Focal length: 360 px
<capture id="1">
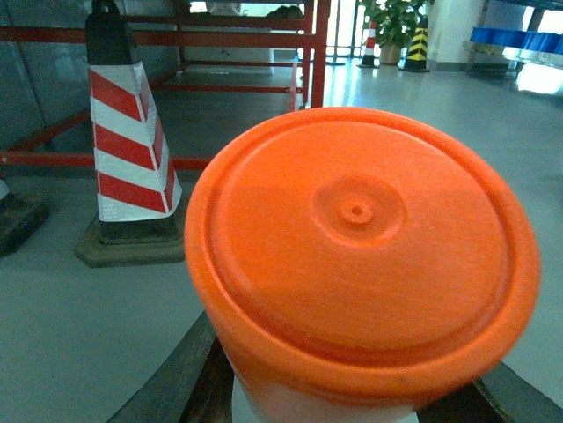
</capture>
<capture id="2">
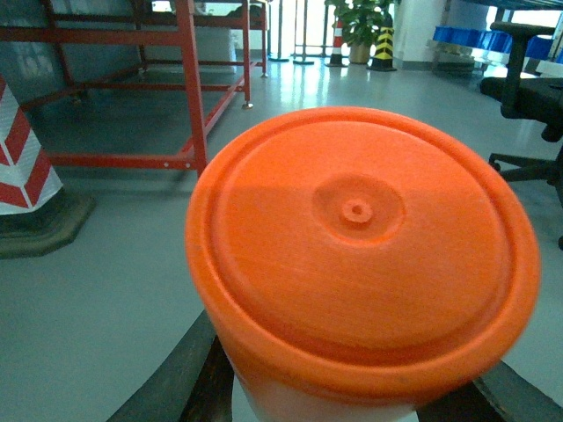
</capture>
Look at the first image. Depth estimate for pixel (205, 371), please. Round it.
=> 7 centimeters.
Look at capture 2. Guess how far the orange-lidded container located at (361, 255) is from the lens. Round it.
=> Somewhere near 6 centimeters.
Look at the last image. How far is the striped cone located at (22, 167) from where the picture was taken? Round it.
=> It's roughly 102 centimeters from the lens.
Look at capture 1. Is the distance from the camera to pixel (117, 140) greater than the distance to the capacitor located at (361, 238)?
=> yes
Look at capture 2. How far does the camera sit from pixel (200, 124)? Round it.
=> I'd estimate 123 centimeters.
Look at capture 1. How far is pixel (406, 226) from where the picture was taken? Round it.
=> I'd say 6 centimeters.
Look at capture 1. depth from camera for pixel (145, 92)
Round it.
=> 95 centimeters or so.
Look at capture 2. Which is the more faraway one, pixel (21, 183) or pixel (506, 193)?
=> Pixel (21, 183) is deeper.
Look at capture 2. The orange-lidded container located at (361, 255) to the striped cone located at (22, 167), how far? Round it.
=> That's roughly 125 centimeters.
